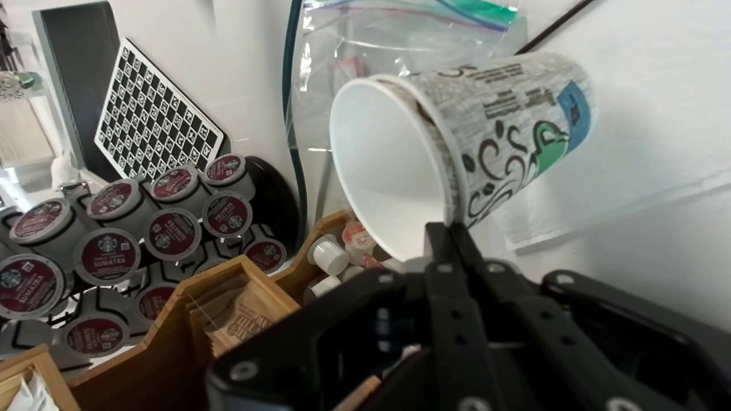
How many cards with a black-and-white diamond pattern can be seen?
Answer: Just one
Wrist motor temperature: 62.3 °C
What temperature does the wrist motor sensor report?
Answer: The wrist motor sensor reports 62.3 °C.
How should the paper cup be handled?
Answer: Gently, so it isn't crushed
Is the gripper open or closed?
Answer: Closed
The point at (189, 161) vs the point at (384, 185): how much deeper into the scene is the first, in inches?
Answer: 15
